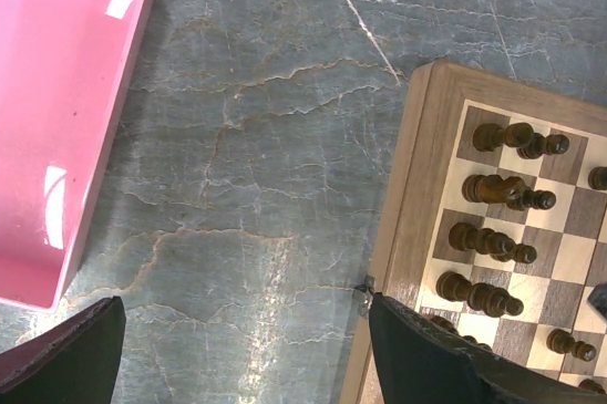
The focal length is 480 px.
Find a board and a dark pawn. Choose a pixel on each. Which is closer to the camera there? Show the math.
Board: at (602, 235), depth ≈ 31.3 cm
Dark pawn: at (491, 135), depth ≈ 27.9 cm
Comparison: 27.9 < 31.3
Closer to the camera: dark pawn
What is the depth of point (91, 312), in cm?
12.4
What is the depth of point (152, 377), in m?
0.288
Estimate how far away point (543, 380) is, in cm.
8.3
